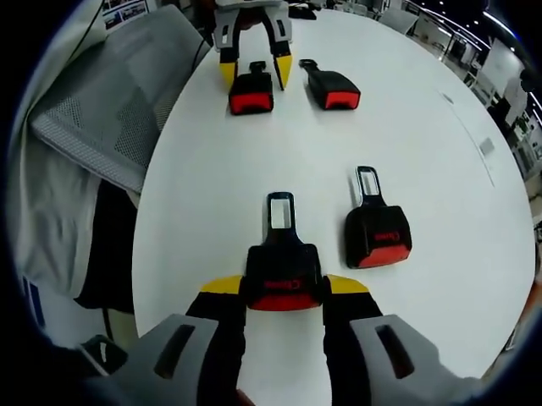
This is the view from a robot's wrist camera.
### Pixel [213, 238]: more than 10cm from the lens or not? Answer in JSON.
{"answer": true}

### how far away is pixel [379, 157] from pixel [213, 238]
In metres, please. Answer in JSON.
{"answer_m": 0.192}

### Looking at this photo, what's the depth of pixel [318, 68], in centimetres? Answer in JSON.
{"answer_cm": 26.2}

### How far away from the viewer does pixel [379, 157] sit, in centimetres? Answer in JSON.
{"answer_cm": 17.7}

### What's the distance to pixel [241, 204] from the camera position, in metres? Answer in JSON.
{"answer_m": 0.155}

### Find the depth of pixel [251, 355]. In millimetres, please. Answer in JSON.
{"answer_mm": 103}

